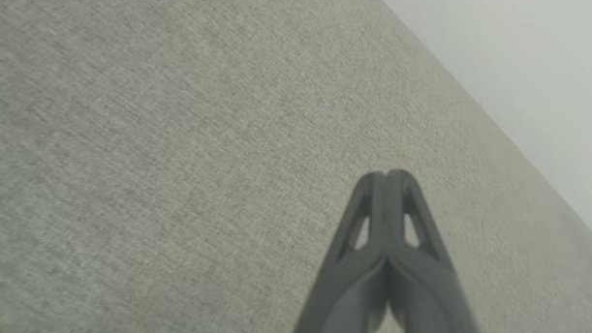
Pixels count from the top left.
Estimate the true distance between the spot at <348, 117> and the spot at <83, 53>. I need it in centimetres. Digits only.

14.1

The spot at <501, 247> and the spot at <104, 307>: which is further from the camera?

spot at <501, 247>

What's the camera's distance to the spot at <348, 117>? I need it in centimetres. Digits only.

28.7

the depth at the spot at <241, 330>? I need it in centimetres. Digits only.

18.8

